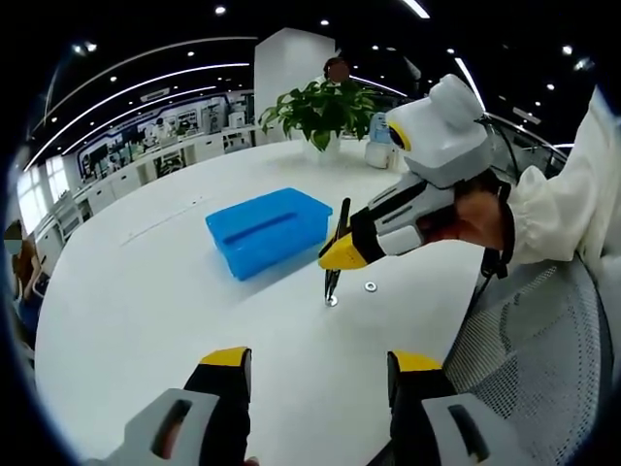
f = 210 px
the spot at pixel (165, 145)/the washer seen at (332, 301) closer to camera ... The washer seen at (332, 301)
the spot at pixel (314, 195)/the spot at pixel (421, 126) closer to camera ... The spot at pixel (421, 126)
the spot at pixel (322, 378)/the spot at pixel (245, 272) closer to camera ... The spot at pixel (322, 378)
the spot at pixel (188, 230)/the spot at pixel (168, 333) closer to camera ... The spot at pixel (168, 333)
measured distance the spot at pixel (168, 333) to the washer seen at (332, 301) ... 21.0 cm
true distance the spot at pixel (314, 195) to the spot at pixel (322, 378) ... 38.5 cm
